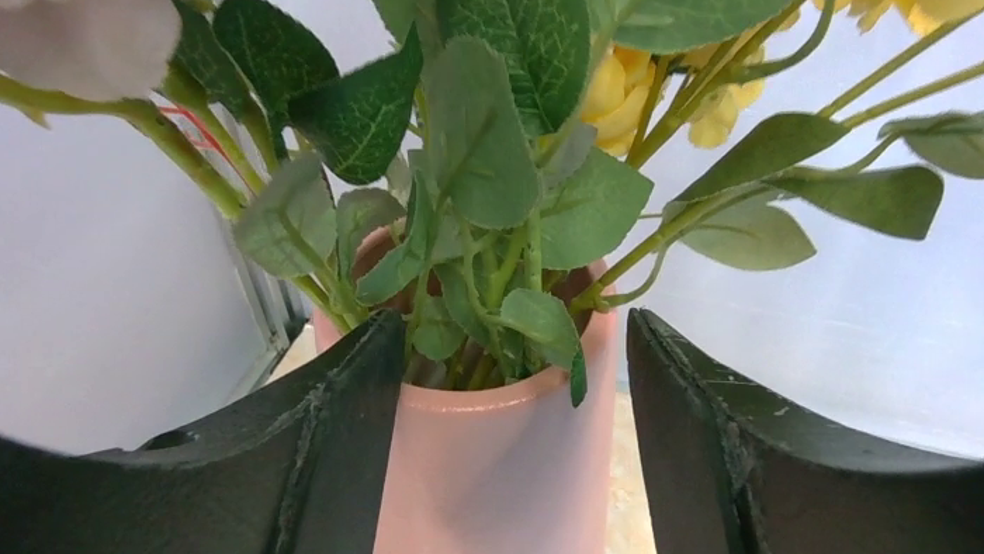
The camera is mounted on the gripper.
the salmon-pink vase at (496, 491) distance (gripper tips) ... 4.8 cm.
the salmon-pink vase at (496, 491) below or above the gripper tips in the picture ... Below.
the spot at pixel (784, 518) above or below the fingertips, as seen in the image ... Below.
